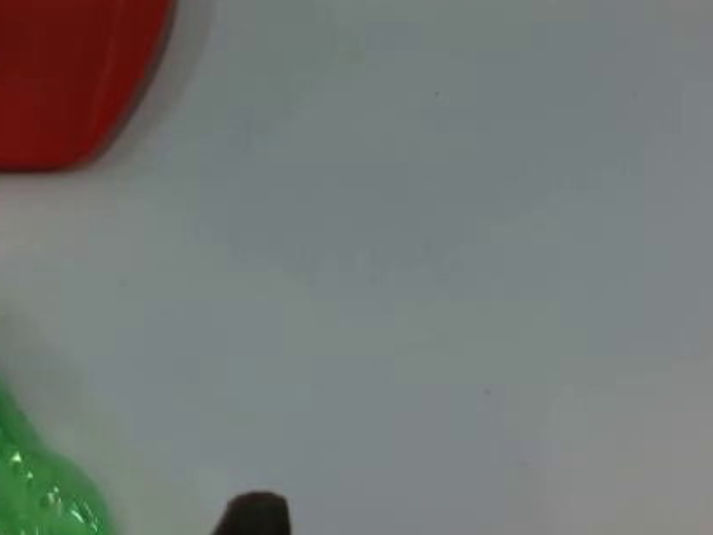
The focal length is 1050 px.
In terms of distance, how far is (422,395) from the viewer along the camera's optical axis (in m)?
0.459

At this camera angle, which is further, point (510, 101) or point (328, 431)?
point (510, 101)

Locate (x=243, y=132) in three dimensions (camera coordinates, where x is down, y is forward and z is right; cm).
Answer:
(-7.2, 56.5, -6.0)

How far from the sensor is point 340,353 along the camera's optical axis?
473mm

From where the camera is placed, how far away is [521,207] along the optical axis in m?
0.530

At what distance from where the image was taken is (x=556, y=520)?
1.381 ft

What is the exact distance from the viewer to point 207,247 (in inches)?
20.19

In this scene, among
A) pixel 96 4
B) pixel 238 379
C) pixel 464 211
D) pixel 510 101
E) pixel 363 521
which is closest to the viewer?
pixel 363 521

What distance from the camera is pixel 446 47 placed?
0.611 meters

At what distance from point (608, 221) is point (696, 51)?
0.148m

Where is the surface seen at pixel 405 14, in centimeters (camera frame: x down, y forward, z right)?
(-15.0, 63.1, 2.9)

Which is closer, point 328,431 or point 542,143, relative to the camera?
point 328,431

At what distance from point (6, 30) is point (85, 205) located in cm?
15.2

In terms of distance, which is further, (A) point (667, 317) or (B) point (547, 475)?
(A) point (667, 317)

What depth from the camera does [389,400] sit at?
457mm

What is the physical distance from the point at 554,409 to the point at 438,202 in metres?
0.129

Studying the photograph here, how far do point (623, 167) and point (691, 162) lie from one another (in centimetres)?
3.5

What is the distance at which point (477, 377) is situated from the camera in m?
0.464

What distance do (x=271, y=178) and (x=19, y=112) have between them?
0.477 feet

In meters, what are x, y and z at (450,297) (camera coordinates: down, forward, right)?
(0.014, 0.493, 0.044)

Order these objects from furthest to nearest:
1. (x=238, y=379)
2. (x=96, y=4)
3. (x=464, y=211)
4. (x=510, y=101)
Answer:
(x=96, y=4), (x=510, y=101), (x=464, y=211), (x=238, y=379)

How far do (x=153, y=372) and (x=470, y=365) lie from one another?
14.1 centimetres

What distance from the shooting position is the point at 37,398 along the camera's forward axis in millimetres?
456
